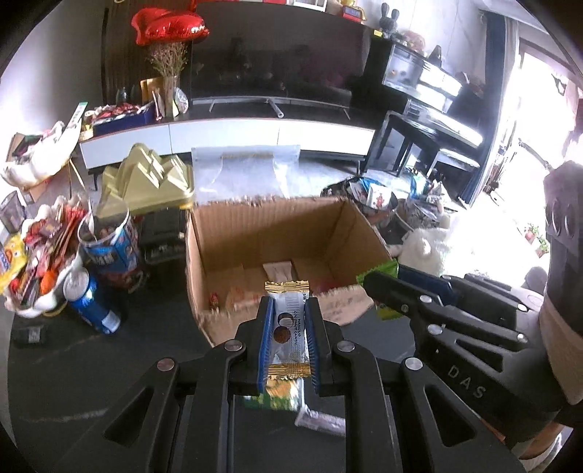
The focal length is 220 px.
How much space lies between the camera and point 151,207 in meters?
0.341

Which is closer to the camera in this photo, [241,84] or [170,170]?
[170,170]

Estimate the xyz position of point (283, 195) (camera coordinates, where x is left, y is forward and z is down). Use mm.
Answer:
(12, 470, -110)

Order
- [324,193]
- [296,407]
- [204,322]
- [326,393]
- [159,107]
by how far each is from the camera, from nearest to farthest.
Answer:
[326,393], [204,322], [296,407], [324,193], [159,107]

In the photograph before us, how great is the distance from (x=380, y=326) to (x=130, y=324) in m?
0.434

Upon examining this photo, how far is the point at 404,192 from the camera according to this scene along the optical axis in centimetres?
159.0

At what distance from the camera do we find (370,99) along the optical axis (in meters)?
1.299

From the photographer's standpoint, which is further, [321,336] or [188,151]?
[188,151]

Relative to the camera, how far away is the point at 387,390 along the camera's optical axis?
0.208 ft

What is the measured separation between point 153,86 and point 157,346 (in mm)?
1476

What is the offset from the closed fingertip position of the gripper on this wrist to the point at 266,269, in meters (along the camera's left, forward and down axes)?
(0.038, 0.254, 0.004)

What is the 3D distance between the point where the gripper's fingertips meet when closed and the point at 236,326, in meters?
0.112

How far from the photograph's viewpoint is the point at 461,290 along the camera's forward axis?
11.5 centimetres

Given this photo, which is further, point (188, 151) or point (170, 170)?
point (188, 151)

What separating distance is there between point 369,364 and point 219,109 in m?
1.478

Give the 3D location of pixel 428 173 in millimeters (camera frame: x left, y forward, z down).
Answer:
(-1078, 1417, -568)

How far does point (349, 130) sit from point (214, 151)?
121.7cm

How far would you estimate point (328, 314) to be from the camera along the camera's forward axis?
26.6 cm

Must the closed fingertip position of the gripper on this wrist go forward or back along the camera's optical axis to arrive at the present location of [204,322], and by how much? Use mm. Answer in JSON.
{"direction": "forward", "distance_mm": 62}

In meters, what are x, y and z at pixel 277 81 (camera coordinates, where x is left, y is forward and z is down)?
(0.079, 1.193, -1.105)

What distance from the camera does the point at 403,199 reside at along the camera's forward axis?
0.610 m

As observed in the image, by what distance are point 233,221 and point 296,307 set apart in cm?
20.9

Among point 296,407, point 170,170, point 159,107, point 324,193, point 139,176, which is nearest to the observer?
point 296,407

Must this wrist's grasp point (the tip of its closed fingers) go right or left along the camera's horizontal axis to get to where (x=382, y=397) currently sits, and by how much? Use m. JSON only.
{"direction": "right", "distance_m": 0.028}

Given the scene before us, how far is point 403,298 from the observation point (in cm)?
11.0

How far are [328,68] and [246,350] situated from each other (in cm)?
170.0

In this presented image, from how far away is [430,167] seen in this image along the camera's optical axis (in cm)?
138.2
